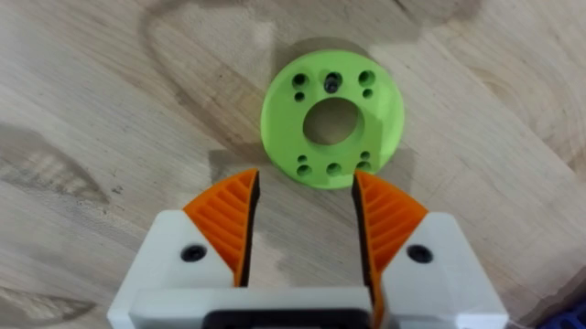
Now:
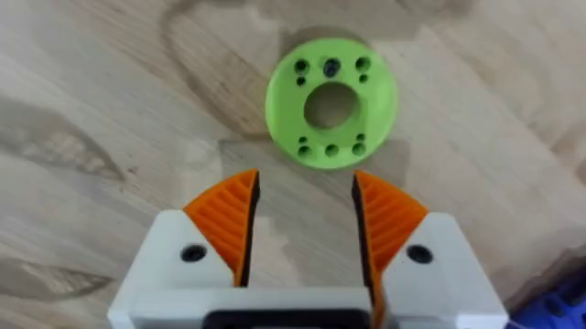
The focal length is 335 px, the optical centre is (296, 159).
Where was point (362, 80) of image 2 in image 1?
[365, 95]
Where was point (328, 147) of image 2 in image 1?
[329, 166]
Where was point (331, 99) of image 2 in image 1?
[333, 115]
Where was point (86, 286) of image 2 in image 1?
[68, 312]
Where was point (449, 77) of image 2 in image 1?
[458, 89]
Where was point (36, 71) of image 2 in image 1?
[9, 86]
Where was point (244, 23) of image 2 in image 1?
[237, 33]
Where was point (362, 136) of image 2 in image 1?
[366, 154]
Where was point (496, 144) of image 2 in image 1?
[508, 160]
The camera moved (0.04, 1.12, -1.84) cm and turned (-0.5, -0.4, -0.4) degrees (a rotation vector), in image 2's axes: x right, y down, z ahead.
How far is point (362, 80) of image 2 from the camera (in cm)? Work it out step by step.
Match in image 1: (365, 95)
Lens distortion: small
Without the rotation = (365, 95) rotated by (0.5, 0.4, 0.4) degrees = (368, 92)
Parallax in y = 92 - 80 = 12 px
Pixels from centre = 92 - 159 = -67 px
Depth = (focal length * move down - pixels from centre * move ahead) / parallax = (335 * 1.12 - (-67) * (-1.84)) / 12 = (375.2 - 123.28) / 12 = 251.92 / 12 = 21.0 cm
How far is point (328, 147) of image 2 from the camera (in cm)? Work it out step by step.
Match in image 1: (329, 166)
Lens distortion: small
Without the rotation = (329, 166) rotated by (0.5, 0.4, 0.4) degrees = (331, 163)
Parallax in y = 163 - 147 = 16 px
Pixels from centre = 163 - 159 = 4 px
Depth = (focal length * move down - pixels from centre * move ahead) / parallax = (335 * 1.12 - 4 * (-1.84)) / 16 = (375.2 - (-7.36)) / 16 = 382.56 / 16 = 23.9 cm
